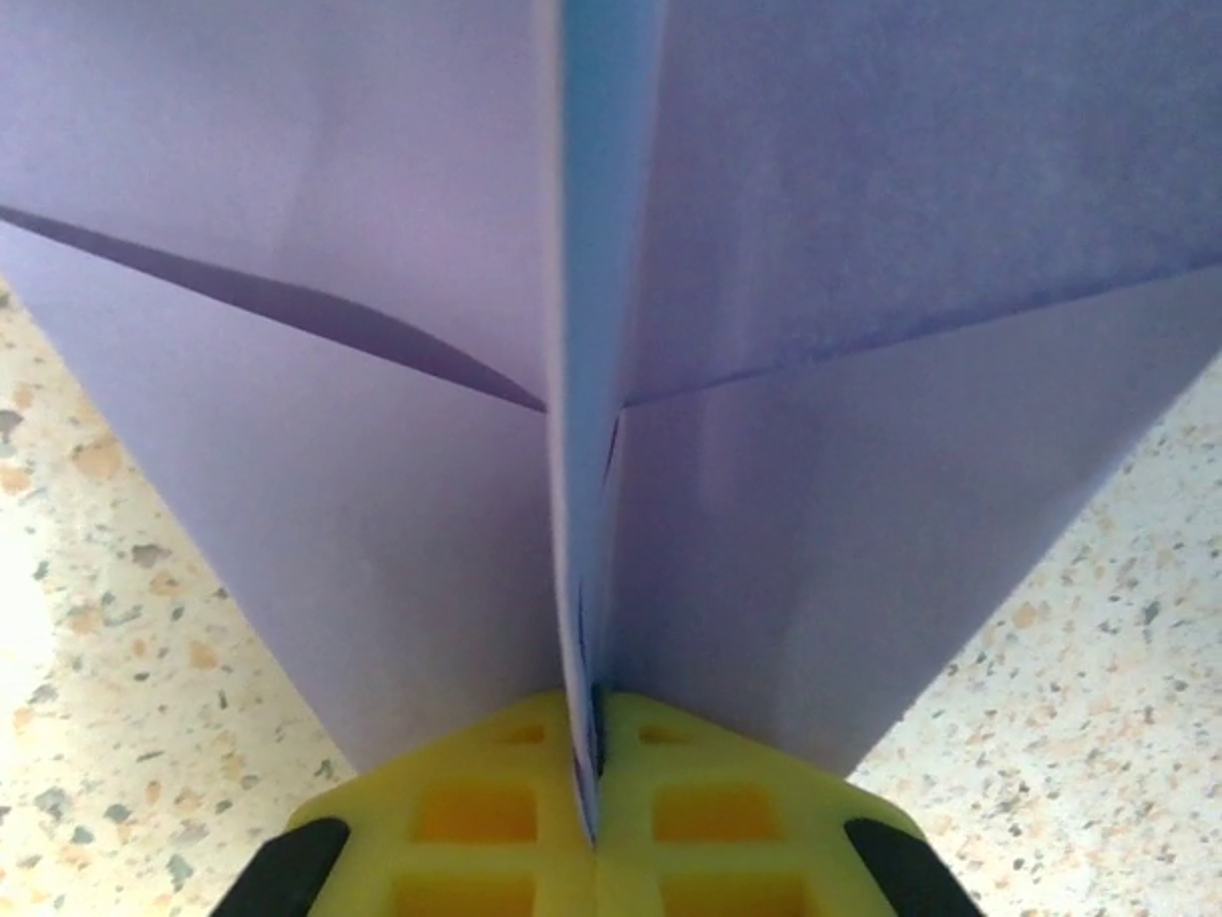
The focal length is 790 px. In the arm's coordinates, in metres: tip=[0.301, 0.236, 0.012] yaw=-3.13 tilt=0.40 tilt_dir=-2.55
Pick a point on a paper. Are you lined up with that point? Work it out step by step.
Paper: at (648, 322)
Spot straight below the gripper: (586, 723)
Error right in the image ≈ 0.007 m
Error up in the image ≈ 0.048 m
Image right, in the arm's axes = (cos(yaw), sin(yaw)) = (cos(-3.13), sin(-3.13)) = (-1.000, -0.012)
Image up, in the arm's axes = (-sin(yaw), cos(yaw)) = (0.012, -1.000)
Move = error right * image right + error up * image up = 0.007 * (-1.000, -0.012) + 0.048 * (0.012, -1.000) = (-0.006, -0.048) m
New position = tip + move = (0.301, 0.236) + (-0.006, -0.048) = (0.295, 0.188) m
Length of the move = sqrt((-0.006)^2 + (-0.048)^2) = 0.048 m
Lined up (within 0.02 m)? 0.048 >= 0.02, so no
